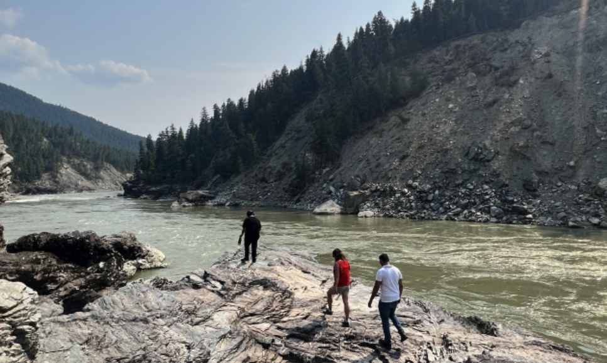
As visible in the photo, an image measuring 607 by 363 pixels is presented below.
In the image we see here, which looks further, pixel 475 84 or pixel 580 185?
pixel 475 84

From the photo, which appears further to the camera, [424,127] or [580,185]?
[424,127]

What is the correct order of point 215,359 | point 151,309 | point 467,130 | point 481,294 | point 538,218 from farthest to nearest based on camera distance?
point 467,130, point 538,218, point 481,294, point 151,309, point 215,359

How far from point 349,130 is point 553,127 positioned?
3105 cm

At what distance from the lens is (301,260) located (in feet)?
49.6

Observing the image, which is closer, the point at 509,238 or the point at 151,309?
the point at 151,309

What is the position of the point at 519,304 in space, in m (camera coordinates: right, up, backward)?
(7.49, -4.28, -12.73)

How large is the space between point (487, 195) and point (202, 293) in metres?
34.3

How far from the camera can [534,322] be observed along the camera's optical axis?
440 inches

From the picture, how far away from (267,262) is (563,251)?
17693 mm

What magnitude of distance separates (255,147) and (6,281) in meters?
72.3

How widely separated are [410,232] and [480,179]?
14.9 metres

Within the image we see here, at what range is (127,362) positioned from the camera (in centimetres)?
682

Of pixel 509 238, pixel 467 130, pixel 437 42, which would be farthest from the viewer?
pixel 437 42

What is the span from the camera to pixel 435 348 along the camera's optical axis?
25.9 feet

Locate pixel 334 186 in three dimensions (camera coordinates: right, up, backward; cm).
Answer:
(454, -69, -5353)

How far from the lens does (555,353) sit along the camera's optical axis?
7664 millimetres

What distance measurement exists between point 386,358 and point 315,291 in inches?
172

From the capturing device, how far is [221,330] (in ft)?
27.0

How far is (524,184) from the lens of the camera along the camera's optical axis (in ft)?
120

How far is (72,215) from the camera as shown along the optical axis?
44.3 meters

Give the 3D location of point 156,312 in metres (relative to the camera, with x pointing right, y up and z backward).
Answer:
(-3.40, -3.03, -8.50)

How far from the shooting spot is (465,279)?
1608 centimetres
